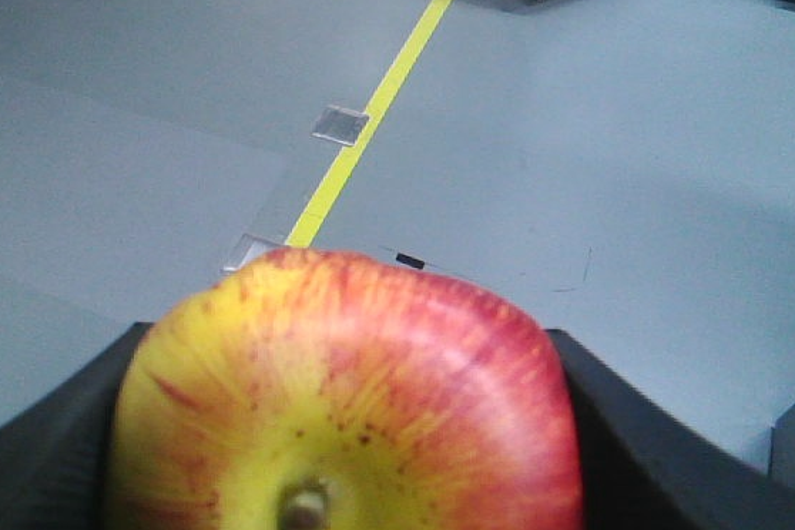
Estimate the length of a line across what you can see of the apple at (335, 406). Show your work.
Physical size ≈ 6.4 cm
Edges: (116, 406), (570, 406)
Apparent size = 570 - 116 = 454 px
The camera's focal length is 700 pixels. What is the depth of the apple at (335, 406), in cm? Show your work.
Distance = focal length * physical size / apparent size = 700 * 6.4 / 454 = 9.9 cm
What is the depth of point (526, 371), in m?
0.099
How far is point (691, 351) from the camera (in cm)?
134.5
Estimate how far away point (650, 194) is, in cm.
158.7
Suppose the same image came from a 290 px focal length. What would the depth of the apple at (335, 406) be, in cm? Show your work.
Distance = focal length * physical size / apparent size = 290 * 6.4 / 454 = 4.1 cm
